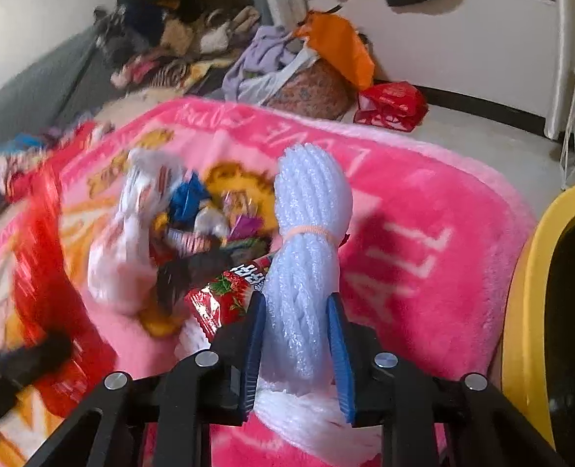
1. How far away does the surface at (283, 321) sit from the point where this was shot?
112 mm
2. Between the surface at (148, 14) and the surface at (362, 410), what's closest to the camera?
The surface at (362, 410)
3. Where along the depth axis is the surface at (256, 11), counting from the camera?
1421 mm
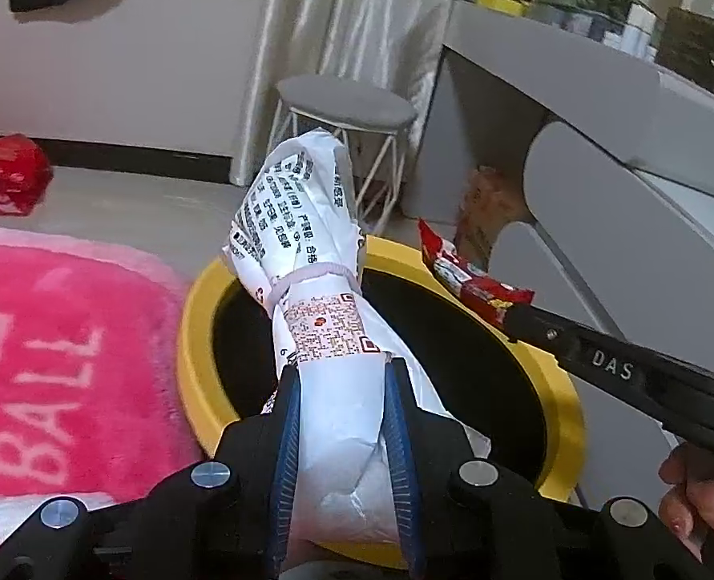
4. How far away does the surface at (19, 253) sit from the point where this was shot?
322 mm
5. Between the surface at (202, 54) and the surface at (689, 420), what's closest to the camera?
The surface at (689, 420)
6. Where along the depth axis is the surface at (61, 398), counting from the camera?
245 mm
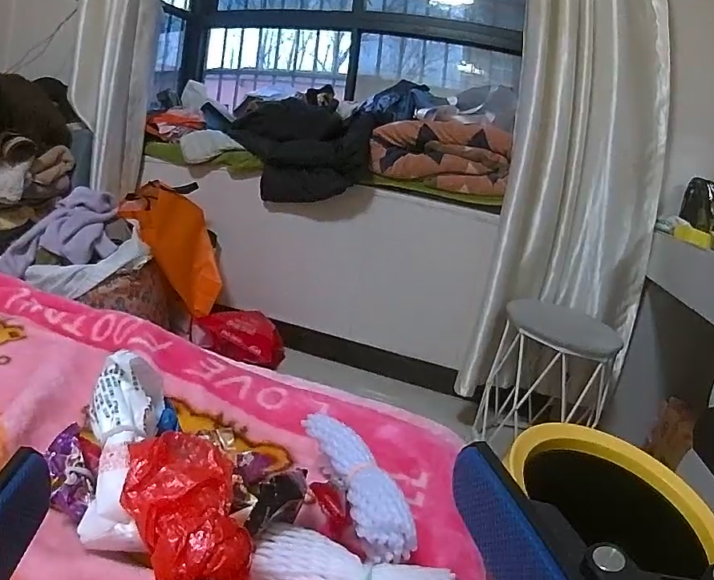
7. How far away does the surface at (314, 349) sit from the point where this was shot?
1816 mm
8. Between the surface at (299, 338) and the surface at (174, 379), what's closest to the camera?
The surface at (174, 379)
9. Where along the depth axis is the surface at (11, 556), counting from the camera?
66 mm
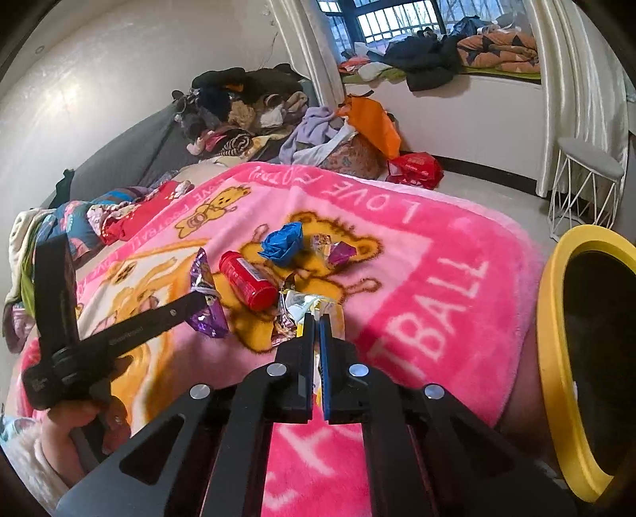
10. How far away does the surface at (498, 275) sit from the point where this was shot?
189 mm
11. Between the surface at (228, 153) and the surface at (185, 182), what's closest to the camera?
The surface at (185, 182)
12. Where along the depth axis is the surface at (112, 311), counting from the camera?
349 mm
